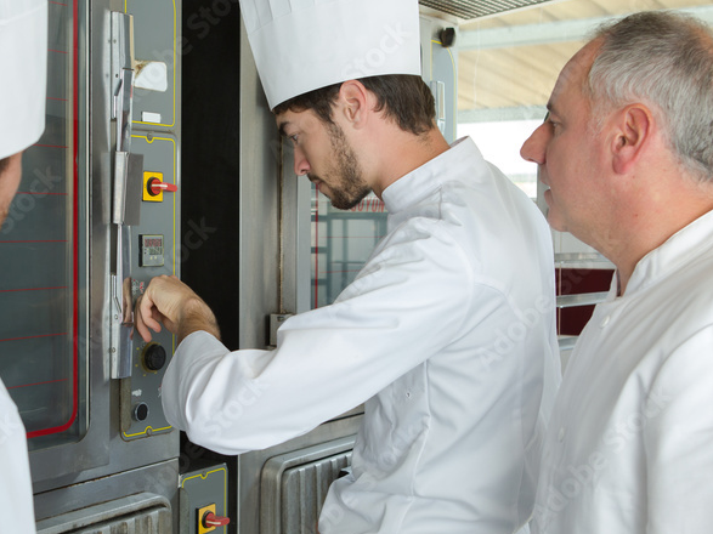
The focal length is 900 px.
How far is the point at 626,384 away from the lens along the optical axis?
3.64ft

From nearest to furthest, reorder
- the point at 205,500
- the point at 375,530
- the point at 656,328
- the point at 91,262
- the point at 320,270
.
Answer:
the point at 656,328 → the point at 375,530 → the point at 91,262 → the point at 205,500 → the point at 320,270

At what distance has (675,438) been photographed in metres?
1.03

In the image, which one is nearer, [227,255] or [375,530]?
[375,530]

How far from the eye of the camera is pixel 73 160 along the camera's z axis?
1.76 meters

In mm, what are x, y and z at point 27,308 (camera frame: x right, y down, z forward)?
(-637, 81, 1695)

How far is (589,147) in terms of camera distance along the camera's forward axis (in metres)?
1.28

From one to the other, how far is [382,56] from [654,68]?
2.02 feet

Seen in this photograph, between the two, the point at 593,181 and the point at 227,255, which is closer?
the point at 593,181

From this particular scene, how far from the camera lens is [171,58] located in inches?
78.8

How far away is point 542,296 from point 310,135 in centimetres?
53

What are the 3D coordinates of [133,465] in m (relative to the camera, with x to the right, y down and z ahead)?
(-0.48, 0.43, 1.89)

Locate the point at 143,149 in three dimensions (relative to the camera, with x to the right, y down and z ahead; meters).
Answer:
(-0.46, -0.25, 1.92)

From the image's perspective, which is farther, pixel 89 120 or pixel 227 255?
pixel 227 255

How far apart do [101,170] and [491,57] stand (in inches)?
187

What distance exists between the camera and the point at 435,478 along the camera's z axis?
59.1 inches

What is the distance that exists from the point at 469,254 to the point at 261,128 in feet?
3.33

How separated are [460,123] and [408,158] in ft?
16.4

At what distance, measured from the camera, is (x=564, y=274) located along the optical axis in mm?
4026

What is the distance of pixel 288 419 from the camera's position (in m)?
1.45

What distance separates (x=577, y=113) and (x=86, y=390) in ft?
3.55

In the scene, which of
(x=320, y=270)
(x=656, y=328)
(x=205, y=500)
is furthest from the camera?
(x=320, y=270)

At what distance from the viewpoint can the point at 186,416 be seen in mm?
1480
